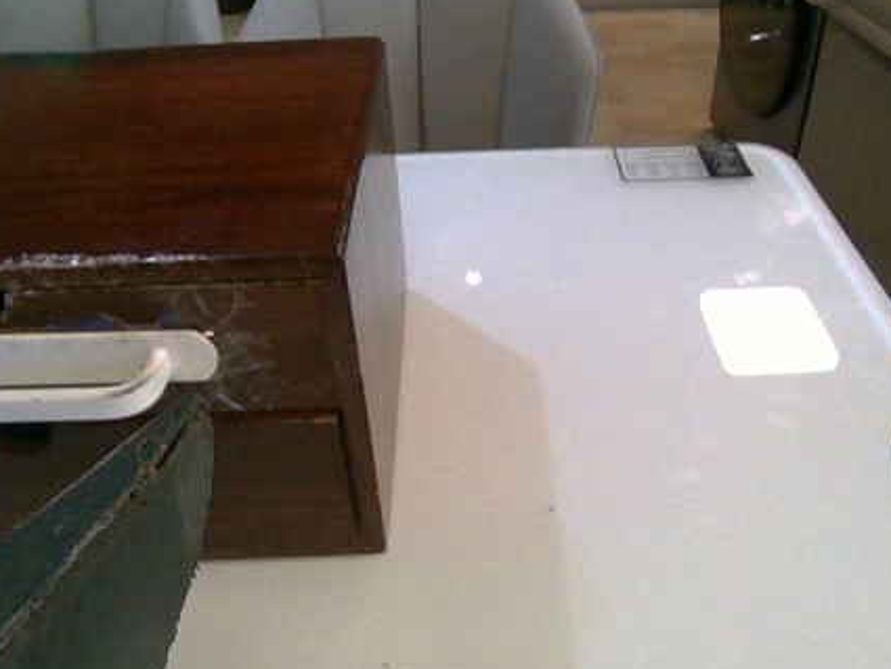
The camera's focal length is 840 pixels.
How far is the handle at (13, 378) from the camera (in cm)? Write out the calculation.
True size ≈ 3.9 cm
Edge pixels: (13, 336), (15, 422)
Size in pixels = √((15 - 13)² + (422 - 336)²) = 86 px
Distance from the camera = focal length × true size / size in pixels = 840 × 3.9 / 86 = 38.1 cm
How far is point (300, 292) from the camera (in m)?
0.367
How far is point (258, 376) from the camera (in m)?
0.392
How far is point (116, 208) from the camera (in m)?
0.394
